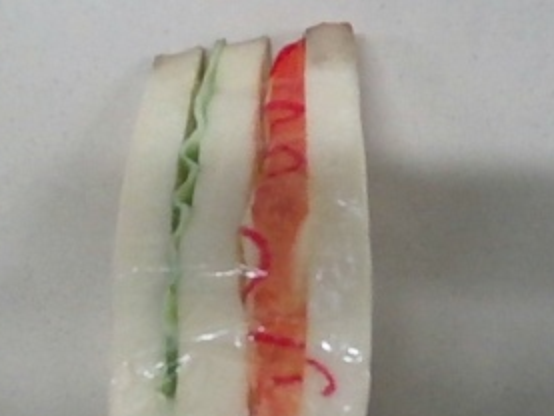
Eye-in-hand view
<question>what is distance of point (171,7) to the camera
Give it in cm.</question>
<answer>19.1 cm</answer>
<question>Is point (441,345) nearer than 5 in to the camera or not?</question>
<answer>No</answer>
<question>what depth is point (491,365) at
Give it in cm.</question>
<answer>20.4 cm</answer>
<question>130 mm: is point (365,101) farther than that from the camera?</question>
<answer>Yes</answer>
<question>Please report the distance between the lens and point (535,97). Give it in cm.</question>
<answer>19.1 cm</answer>
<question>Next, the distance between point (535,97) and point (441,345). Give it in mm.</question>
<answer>68 mm</answer>
